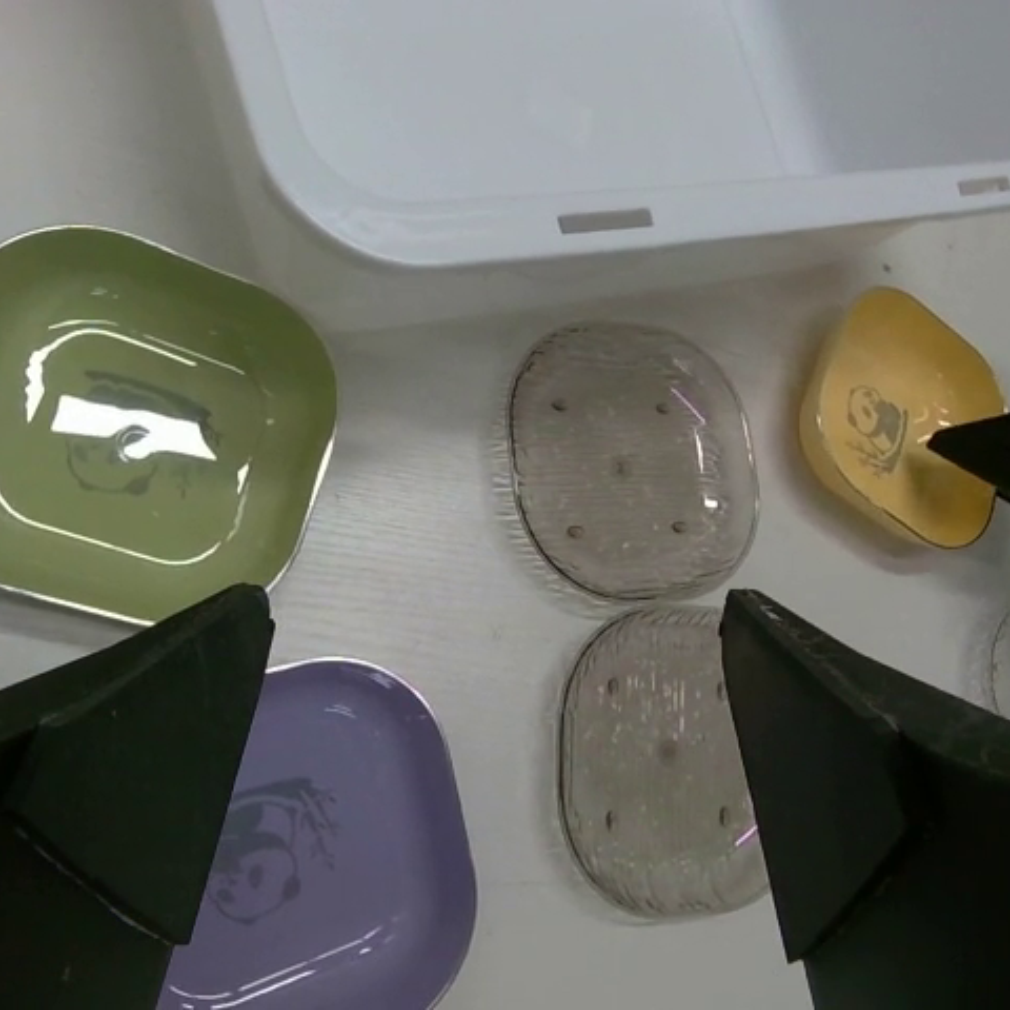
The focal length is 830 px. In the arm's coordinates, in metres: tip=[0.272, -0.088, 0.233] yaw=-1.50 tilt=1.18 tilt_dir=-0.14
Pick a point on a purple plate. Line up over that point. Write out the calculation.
Purple plate: at (341, 878)
Where the gripper would land: (286, 669)
Gap right in the picture ≈ 0.031 m
Gap up in the picture ≈ -0.082 m
Picture right, in the arm's axes = (cos(yaw), sin(yaw)) = (cos(-1.50), sin(-1.50)) = (0.071, -0.997)
Picture up, in the arm's axes = (-sin(yaw), cos(yaw)) = (0.997, 0.071)
Move = gap right · picture right + gap up · picture up = 0.031 · (0.071, -0.997) + (-0.082) · (0.997, 0.071) = (-0.080, -0.037) m
Goal = tip + move = (0.272, -0.088) + (-0.080, -0.037) = (0.192, -0.125) m
Length of the move = √((-0.080)² + (-0.037)²) = 0.088 m
Lined up already (within 0.02 m)? 0.088 ≥ 0.02, so no
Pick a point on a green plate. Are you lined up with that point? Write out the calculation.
Green plate: at (112, 426)
Where the gripper would land: (286, 669)
Gap right in the picture ≈ -0.072 m
Gap up in the picture ≈ 0.096 m
Picture right, in the arm's axes = (cos(yaw), sin(yaw)) = (cos(-1.50), sin(-1.50)) = (0.071, -0.997)
Picture up, in the arm's axes = (-sin(yaw), cos(yaw)) = (0.997, 0.071)
Move = gap right · picture right + gap up · picture up = -0.072 · (0.071, -0.997) + 0.096 · (0.997, 0.071) = (0.091, 0.079) m
Goal = tip + move = (0.272, -0.088) + (0.091, 0.079) = (0.363, -0.009) m
Length of the move = √(0.091² + 0.079²) = 0.121 m
Lined up (within 0.02 m)? 0.121 ≥ 0.02, so no
